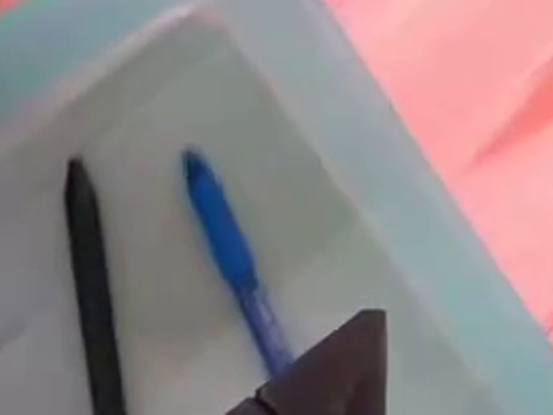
I'm wondering how far the dark pen @ column 94, row 316 is from the blue pen @ column 235, row 264.
A: 2.9 inches
B: 1.8 inches
B
Estimate how far from the lens the blue pen @ column 235, row 264 is.
A: 18.6 inches
B: 9.6 inches
B
Distance of the dark pen @ column 94, row 316 from the lens?
A: 53.6 inches
B: 16.8 inches
C: 30.0 inches
D: 9.4 inches
D
Depth of the spot at column 156, row 41 from the viewer?
A: 43.3 inches
B: 20.4 inches
C: 9.6 inches
D: 92.0 inches
C
